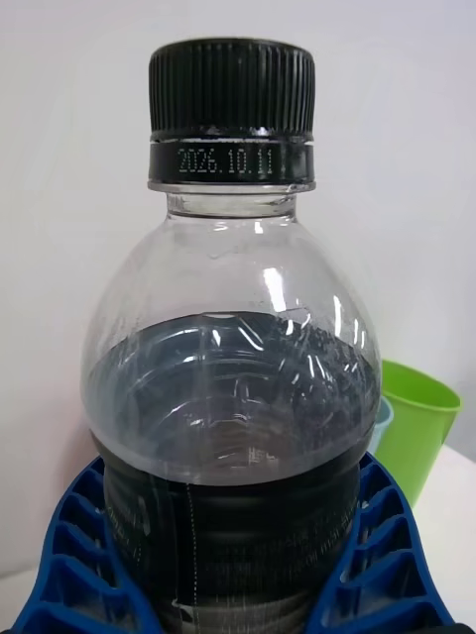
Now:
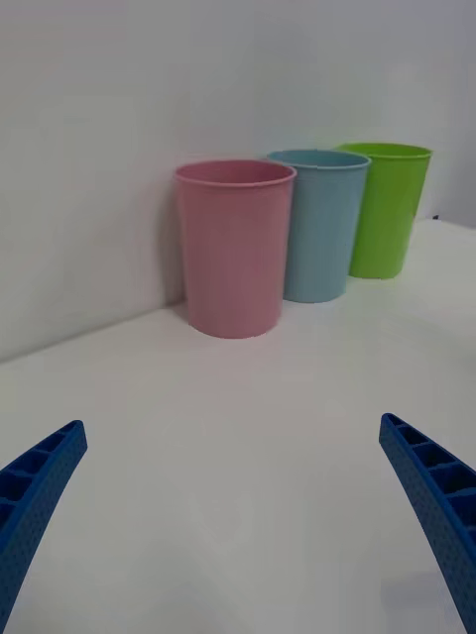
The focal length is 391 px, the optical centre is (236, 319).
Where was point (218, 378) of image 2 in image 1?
out of view
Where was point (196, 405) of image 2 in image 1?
out of view
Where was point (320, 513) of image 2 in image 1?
out of view
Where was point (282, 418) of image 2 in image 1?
out of view
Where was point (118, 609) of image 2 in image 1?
out of view
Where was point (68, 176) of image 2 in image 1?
out of view
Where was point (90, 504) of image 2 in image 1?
out of view
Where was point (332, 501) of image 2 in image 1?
out of view
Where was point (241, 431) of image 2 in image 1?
out of view
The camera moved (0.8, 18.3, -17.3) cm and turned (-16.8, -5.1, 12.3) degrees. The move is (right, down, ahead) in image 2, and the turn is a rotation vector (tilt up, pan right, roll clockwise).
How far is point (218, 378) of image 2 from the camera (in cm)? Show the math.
Same point in image 1: out of view, so can't triangulate
Depth ≈ 50.3 cm
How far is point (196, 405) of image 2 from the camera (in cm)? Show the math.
Same point in image 1: out of view, so can't triangulate
Depth ≈ 46.0 cm
